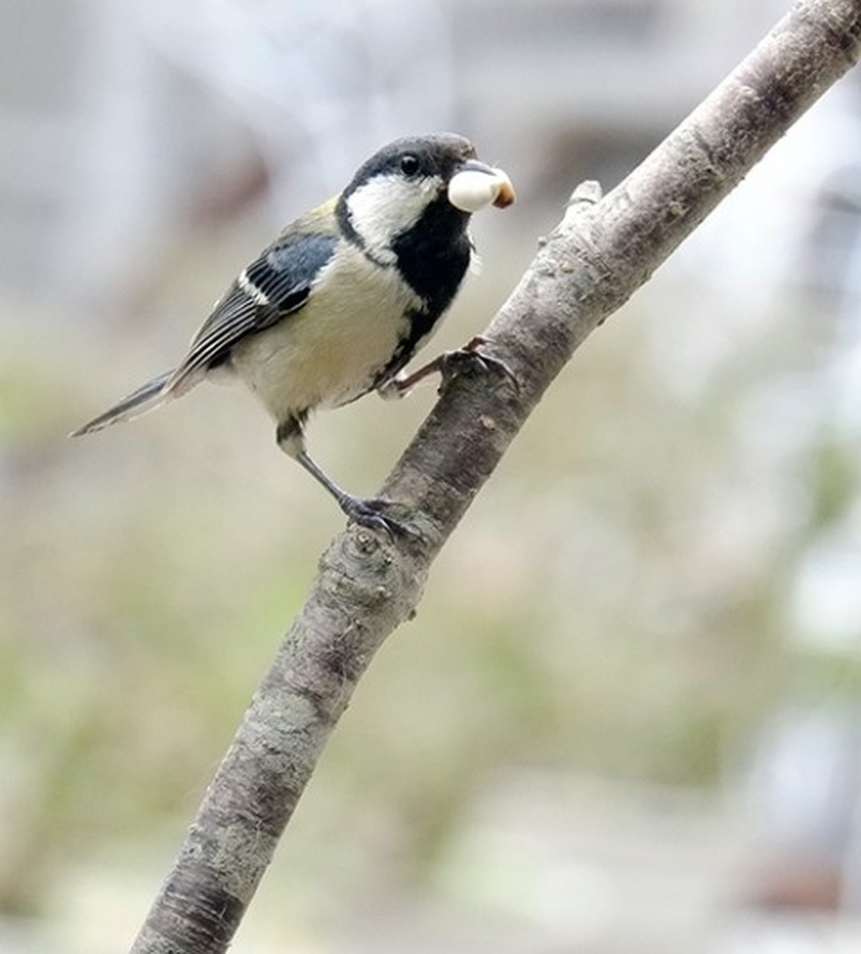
<question>I need the width of the great tit at pixel [343, 296].</question>
<answer>It's about 0.051 m across.</answer>
<question>Along whichever side is longest, how long is the white object in beak at pixel [481, 190]?</question>
<answer>I make the white object in beak at pixel [481, 190] about 0.015 m.</answer>
